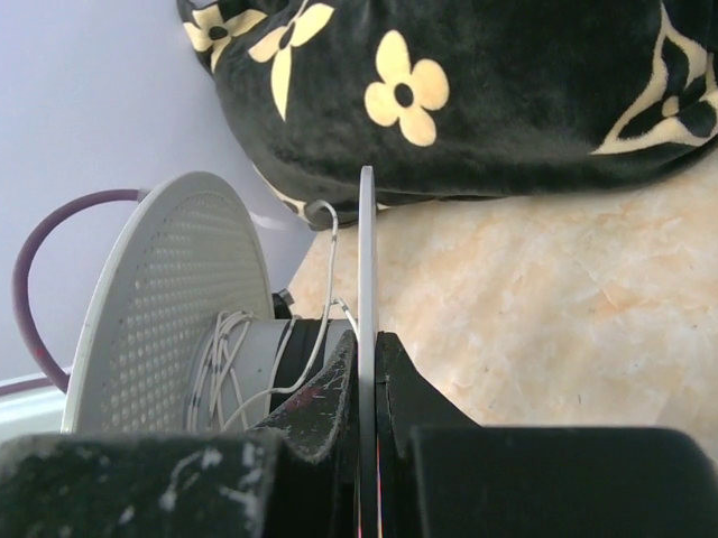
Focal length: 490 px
Subtracting the depth of the surface at (206, 418) from that of the surface at (43, 147) gives 54.3 cm.
Subtracting the depth of the surface at (346, 151) from that of the surface at (97, 56) gives 14.0 cm.
Subtracting the depth of the surface at (687, 360) from that of the surface at (537, 352) gives 10.1 cm.
The surface at (144, 123) appears at a camera distance of 75.3 cm.
distance from the surface at (97, 56) to the surface at (346, 151) is roughly 41.4 cm
